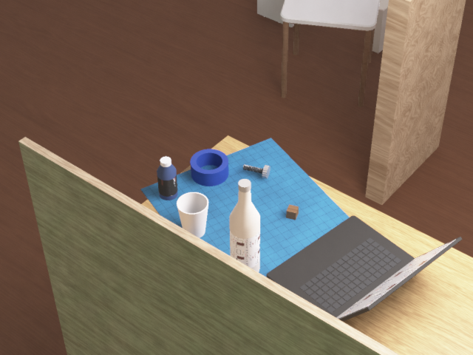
By my estimate, the bolt near <259, 170> is 2.5m from the camera.
The distance from pixel <404, 330> to the bottle near <245, 228> is 0.5m.
The distance between the lens and the cup near <193, 212> is 2.4m.
The range from the camera to the bottle near <245, 228> is 2.1m.
The straight-line distance between the cup near <193, 212> and the bolt near <259, 170> is 0.3m.
The direct distance between pixel <367, 233> and pixel <212, 153> works out to 0.5m.
The camera's distance to pixel <404, 330> comes out to 2.1m.
The difference in camera distance, pixel <453, 211> minus pixel <367, 233>, is 1.4m.
